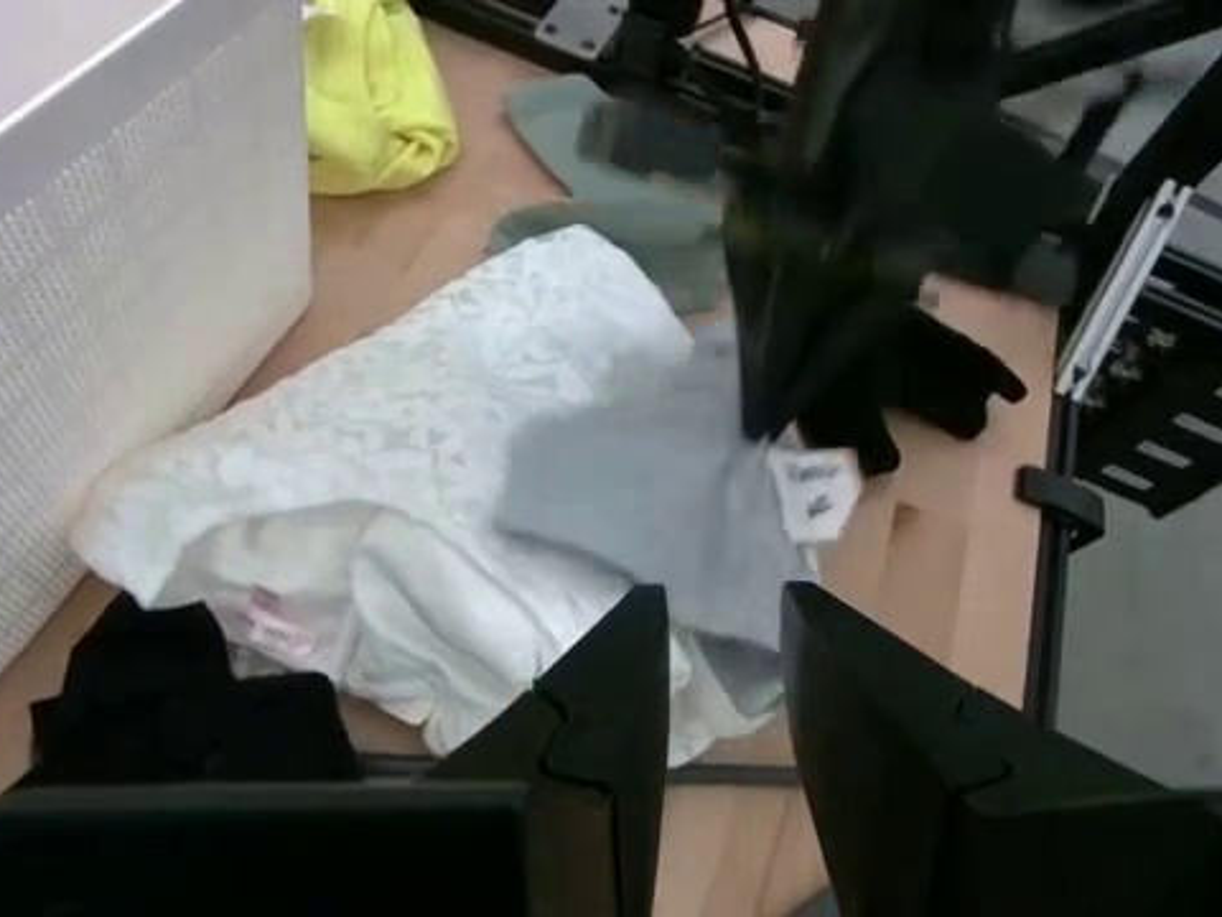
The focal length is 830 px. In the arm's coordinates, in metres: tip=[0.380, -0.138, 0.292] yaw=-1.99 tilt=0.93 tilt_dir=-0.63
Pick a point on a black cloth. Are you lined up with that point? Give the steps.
Black cloth: at (156, 722)
Where the gripper would land if lowered straight down: (485, 865)
Gap right in the picture: about -0.132 m
Gap up in the picture: about 0.040 m
Picture right, in the arm's axes = (cos(yaw), sin(yaw)) = (cos(-1.99), sin(-1.99)) = (-0.407, -0.913)
Picture up, in the arm's axes = (-sin(yaw), cos(yaw)) = (0.913, -0.407)
Move = gap right * picture right + gap up * picture up = -0.132 * (-0.407, -0.913) + 0.040 * (0.913, -0.407) = (0.090, 0.104) m
Target = tip + move = (0.380, -0.138) + (0.090, 0.104) = (0.470, -0.034) m
Distance to move = sqrt(0.090^2 + 0.104^2) = 0.138 m
Lined up (within 0.02 m)? 0.138 >= 0.02, so no
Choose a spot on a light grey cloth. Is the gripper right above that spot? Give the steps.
Light grey cloth: at (642, 487)
Where the gripper would land if lowered straight down: (485, 865)
Gap right in the picture: about 0.033 m
Gap up in the picture: about 0.113 m
Picture right, in the arm's axes = (cos(yaw), sin(yaw)) = (cos(-1.99), sin(-1.99)) = (-0.407, -0.913)
Picture up, in the arm's axes = (-sin(yaw), cos(yaw)) = (0.913, -0.407)
Move = gap right * picture right + gap up * picture up = 0.033 * (-0.407, -0.913) + 0.113 * (0.913, -0.407) = (0.090, -0.076) m
Target = tip + move = (0.380, -0.138) + (0.090, -0.076) = (0.470, -0.214) m
Distance to move = sqrt(0.090^2 + (-0.076)^2) = 0.118 m
Lined up (within 0.02 m)? 0.118 >= 0.02, so no
